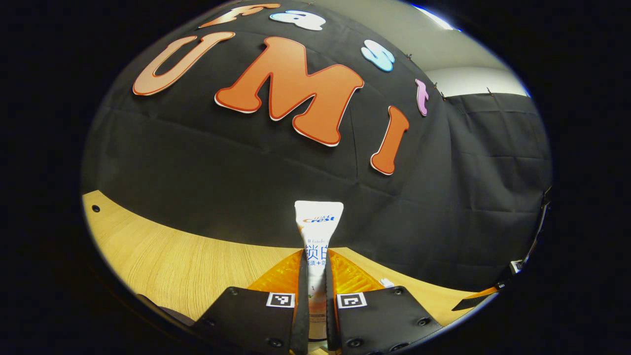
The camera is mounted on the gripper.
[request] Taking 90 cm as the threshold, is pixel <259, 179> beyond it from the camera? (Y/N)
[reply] N.
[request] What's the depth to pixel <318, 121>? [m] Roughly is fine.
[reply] It's about 0.41 m away.
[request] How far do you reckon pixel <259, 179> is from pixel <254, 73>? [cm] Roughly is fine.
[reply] Estimated: 32 cm.
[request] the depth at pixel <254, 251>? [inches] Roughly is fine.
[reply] About 17 in from the camera.
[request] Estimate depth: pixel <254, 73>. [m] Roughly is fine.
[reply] Roughly 0.28 m from the viewpoint.
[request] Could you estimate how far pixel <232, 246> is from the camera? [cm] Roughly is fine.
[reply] Depth: 39 cm.
